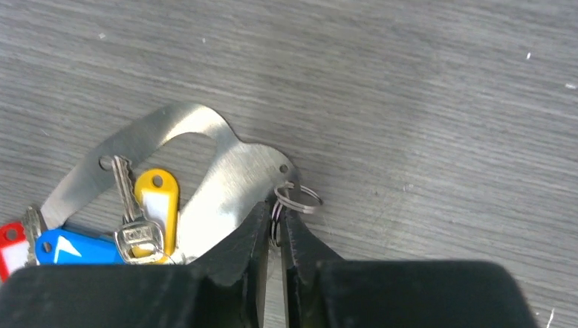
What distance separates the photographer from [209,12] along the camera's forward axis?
0.464 ft

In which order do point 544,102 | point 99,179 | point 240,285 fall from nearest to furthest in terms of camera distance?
1. point 240,285
2. point 544,102
3. point 99,179

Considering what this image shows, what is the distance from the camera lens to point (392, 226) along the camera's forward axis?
0.153 m

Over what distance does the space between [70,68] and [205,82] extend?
6.6cm

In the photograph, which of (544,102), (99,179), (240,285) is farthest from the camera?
(99,179)

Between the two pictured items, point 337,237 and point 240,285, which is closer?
point 240,285

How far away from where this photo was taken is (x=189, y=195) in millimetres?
157

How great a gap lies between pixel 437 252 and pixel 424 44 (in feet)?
0.310

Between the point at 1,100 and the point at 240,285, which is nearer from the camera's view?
the point at 240,285

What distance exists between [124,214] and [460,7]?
0.586ft

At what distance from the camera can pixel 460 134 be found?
143 mm

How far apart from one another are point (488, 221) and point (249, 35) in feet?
0.450

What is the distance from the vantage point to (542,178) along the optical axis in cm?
14.4

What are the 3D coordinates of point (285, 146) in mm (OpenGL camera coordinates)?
(-2, 8, -149)

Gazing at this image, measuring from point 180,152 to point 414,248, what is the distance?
121 millimetres

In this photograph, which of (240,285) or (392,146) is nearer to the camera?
(240,285)

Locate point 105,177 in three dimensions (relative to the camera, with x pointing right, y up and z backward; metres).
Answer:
(-0.093, -0.007, -0.158)

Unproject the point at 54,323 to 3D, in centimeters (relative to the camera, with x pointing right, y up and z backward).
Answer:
(-2.3, -1.6, -3.0)

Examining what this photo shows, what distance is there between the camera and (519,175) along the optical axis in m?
0.144

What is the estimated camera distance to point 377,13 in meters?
0.137

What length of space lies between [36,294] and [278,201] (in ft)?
0.397

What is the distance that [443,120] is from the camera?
0.143 meters

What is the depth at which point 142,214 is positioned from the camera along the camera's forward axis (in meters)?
0.157
